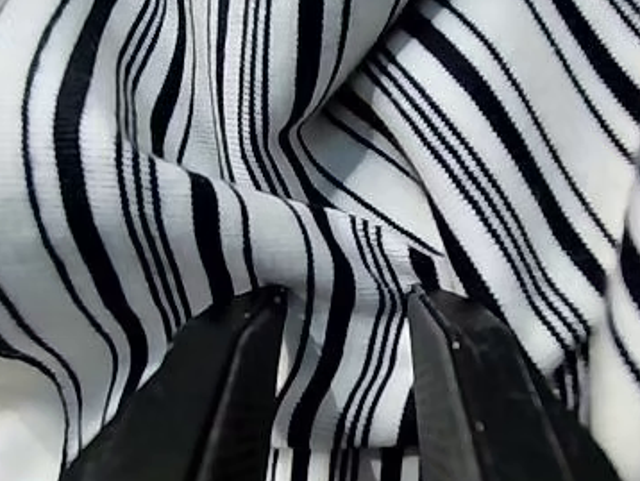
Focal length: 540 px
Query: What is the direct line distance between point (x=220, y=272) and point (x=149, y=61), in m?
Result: 0.046 meters
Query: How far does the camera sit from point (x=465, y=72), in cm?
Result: 10.1 centimeters
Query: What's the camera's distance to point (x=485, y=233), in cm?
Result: 9.5 centimeters
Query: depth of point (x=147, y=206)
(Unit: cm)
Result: 8.9 centimeters
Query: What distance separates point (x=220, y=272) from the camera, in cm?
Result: 9.3 centimeters
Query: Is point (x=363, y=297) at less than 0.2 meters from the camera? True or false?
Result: True
